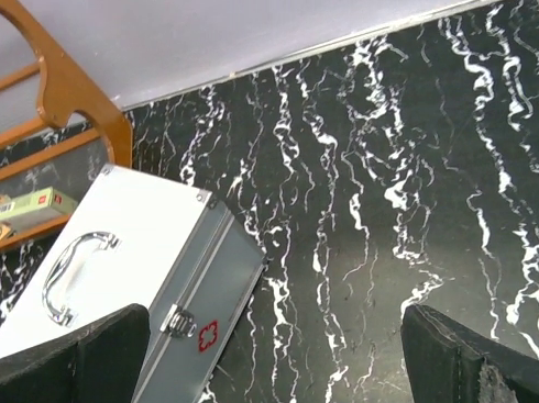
The forward offset of the latch @ (178, 324) from the gripper's fingertips along the approach axis is 14.2 cm.
The handle @ (61, 314) appears at a camera distance of 41.1 cm.
The lateral offset of the latch @ (178, 324) from the gripper fingertips is 10.5 cm left.
